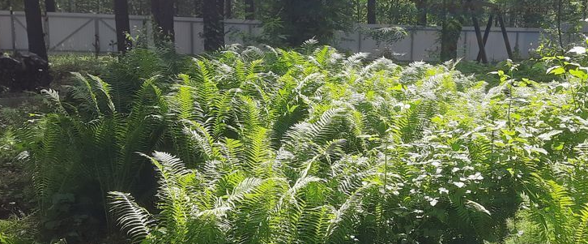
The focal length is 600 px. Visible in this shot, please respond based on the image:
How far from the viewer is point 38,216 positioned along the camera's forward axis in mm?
6855

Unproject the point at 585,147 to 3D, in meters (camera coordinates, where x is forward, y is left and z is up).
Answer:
(4.26, -2.17, -0.19)

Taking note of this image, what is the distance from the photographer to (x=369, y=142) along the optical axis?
617 cm

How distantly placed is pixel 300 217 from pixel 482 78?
375 inches

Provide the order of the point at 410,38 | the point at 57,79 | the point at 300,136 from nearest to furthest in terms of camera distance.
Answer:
the point at 300,136, the point at 57,79, the point at 410,38

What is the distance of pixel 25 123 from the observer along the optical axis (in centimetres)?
794

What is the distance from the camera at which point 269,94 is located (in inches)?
291

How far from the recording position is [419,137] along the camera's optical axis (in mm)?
6055

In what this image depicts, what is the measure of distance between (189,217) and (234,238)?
13.7 inches

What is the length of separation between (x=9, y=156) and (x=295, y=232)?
20.4 feet

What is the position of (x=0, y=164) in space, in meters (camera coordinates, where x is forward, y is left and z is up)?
(8.84, 3.97, -0.58)

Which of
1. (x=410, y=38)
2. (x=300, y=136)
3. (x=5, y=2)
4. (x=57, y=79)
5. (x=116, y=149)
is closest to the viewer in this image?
(x=300, y=136)

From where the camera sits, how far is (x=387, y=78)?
8.02 m

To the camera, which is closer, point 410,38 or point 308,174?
point 308,174

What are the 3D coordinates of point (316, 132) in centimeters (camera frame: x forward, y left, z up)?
(570, -22, -10)

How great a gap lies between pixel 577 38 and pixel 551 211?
16313mm

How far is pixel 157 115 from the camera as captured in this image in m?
7.05

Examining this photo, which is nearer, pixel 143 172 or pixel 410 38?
pixel 143 172

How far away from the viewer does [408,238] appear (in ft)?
15.3

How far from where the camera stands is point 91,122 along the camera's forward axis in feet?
23.9

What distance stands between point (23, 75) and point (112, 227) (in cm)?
939

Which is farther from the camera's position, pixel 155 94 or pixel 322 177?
pixel 155 94

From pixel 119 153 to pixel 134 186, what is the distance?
45 centimetres
